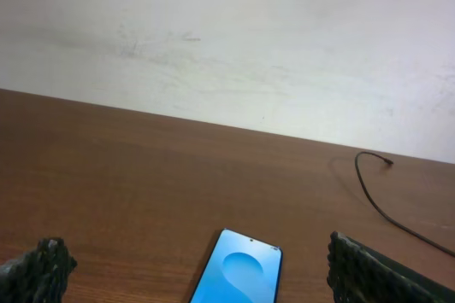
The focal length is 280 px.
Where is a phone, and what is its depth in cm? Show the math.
Location: (238, 282)
Endpoints: (205, 267), (276, 292)
Size in pixels = √((276 − 205)² + (292 − 267)²) = 75 px
Real size ≈ 7.4 cm
Depth = focal length × real size / size in pixels = 280 × 7.4 / 75 = 27.6 cm
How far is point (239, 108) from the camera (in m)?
0.608
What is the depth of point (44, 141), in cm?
45.2
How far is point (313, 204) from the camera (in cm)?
42.3
